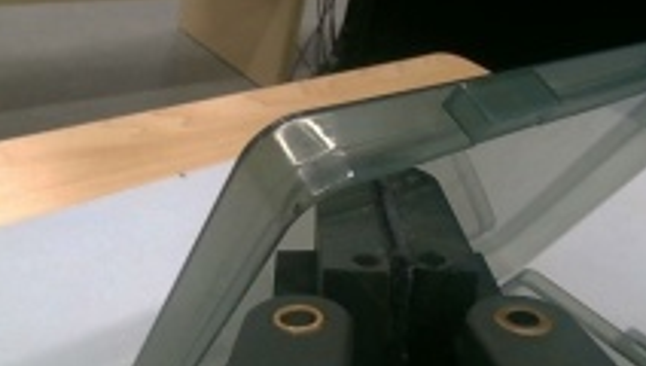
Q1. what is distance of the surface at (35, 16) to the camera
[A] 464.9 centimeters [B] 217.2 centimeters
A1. [B]

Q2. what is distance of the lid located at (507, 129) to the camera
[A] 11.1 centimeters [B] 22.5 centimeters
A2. [A]

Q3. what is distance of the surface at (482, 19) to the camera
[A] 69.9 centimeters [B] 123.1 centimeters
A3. [B]

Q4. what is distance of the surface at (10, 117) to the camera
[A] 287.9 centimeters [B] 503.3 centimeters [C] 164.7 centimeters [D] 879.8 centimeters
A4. [C]

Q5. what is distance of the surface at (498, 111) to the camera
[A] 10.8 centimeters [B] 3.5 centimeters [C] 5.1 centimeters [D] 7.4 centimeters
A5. [A]

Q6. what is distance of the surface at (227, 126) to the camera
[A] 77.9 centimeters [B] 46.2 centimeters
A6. [B]

